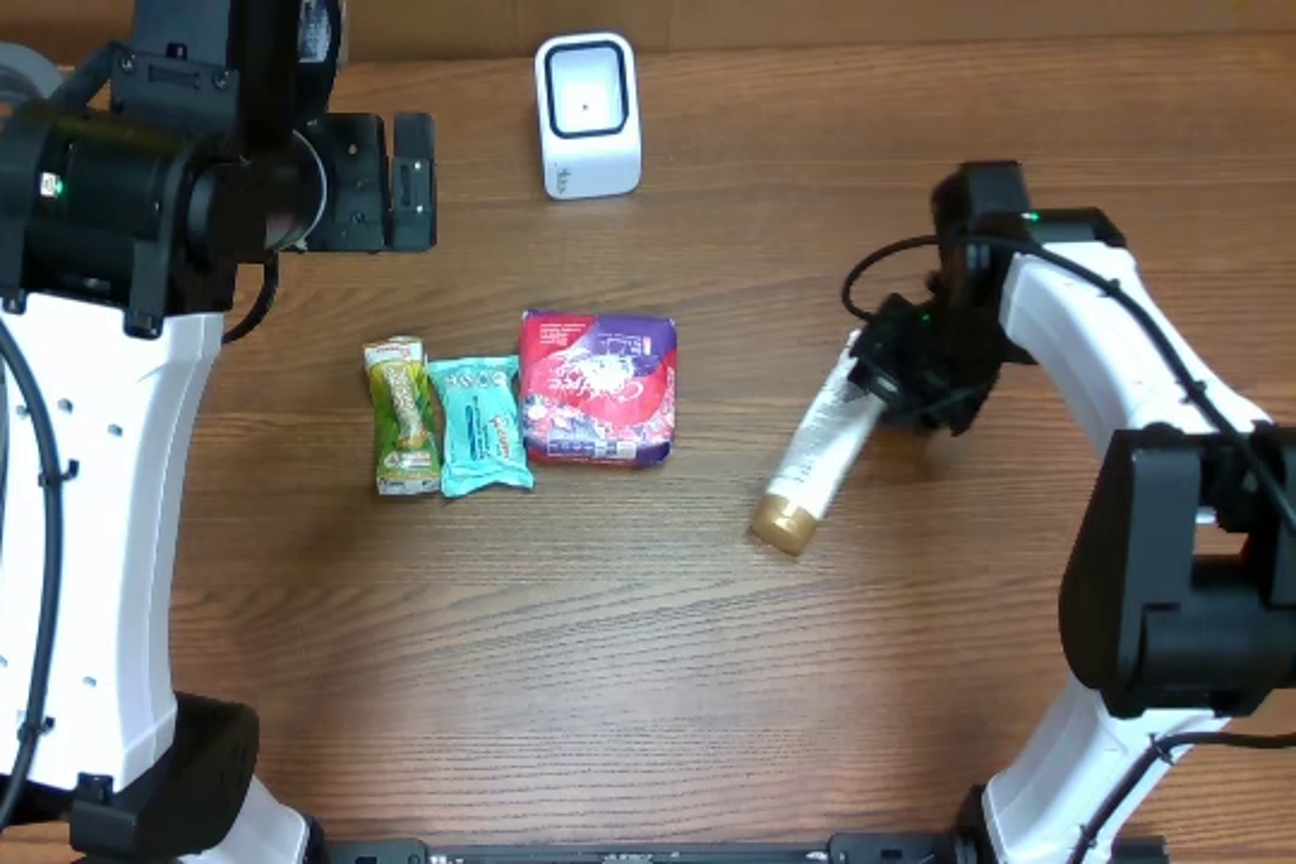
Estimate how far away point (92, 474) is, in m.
0.377
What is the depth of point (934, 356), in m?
0.761
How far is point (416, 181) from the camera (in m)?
0.547
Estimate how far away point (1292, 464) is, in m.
0.462
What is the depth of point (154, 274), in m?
0.360
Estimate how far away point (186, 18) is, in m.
0.400
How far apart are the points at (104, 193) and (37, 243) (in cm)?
3.0
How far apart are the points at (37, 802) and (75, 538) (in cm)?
16.1
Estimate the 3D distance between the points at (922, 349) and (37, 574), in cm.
60.1
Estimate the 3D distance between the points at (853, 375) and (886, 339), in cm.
3.6
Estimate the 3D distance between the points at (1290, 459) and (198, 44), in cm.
47.3
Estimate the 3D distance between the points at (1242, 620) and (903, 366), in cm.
34.3
